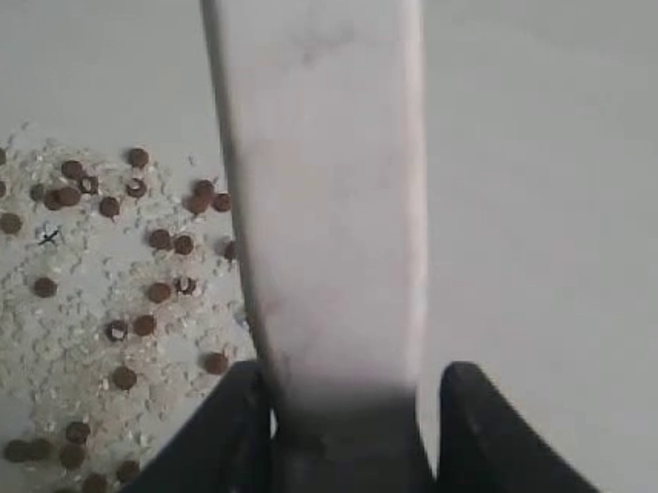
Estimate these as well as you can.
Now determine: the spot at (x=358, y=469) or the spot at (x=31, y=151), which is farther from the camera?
spot at (x=31, y=151)
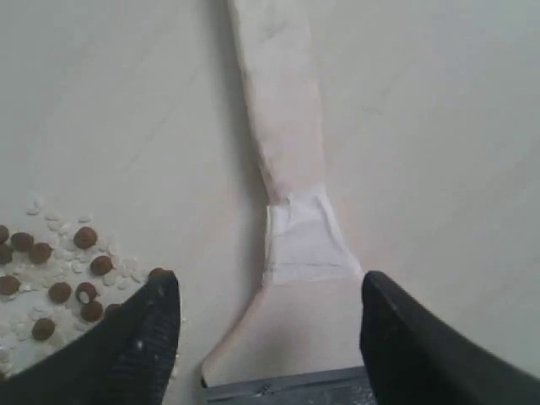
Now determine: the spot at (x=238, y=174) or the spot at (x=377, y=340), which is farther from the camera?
spot at (x=238, y=174)
